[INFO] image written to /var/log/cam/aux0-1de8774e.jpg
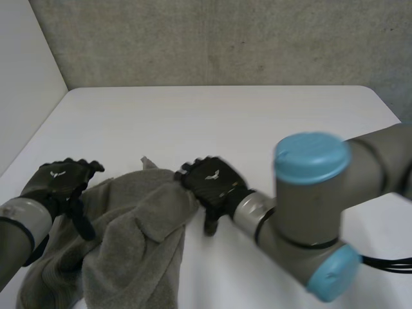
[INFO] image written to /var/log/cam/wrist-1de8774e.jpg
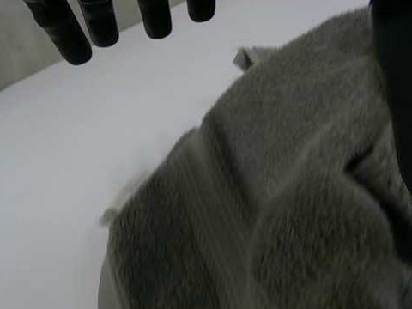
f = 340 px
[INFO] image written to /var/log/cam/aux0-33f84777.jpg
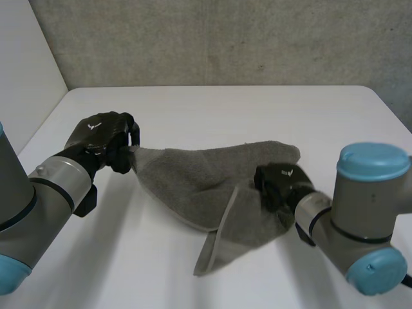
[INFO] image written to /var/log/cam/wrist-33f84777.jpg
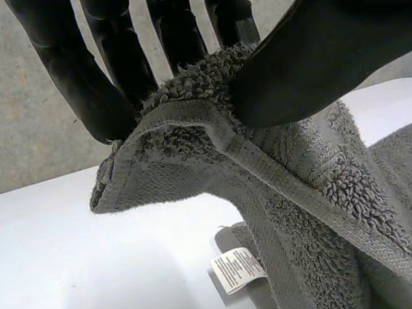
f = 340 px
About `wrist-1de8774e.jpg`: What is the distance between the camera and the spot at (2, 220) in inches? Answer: 13.3 in, roughly.
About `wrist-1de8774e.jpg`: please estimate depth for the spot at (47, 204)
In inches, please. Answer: Somewhere near 13.0 in.
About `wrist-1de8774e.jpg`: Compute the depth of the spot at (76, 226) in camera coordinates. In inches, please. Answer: 11.5 in, roughly.
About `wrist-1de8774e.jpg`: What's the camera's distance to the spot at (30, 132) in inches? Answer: Around 18.6 in.
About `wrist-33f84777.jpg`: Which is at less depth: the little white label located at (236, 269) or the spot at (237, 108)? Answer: It looks like the spot at (237, 108) is nearer.
